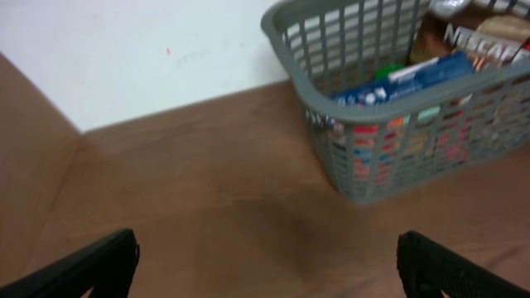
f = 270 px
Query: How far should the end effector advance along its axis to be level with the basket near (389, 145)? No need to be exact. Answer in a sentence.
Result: The along-axis distance from the fingertips to the basket near (389, 145) works out to 22 centimeters.
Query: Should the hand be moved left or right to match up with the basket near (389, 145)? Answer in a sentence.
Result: Compared with the jaws, the basket near (389, 145) is off to the right.
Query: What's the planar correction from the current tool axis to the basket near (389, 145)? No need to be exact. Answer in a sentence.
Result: To center the basket near (389, 145) on the tool axis, the gripper moves 14 centimeters to the right and 6 centimeters down.
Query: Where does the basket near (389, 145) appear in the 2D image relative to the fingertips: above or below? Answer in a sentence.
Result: The basket near (389, 145) appears above the fingertips in the 2D image.
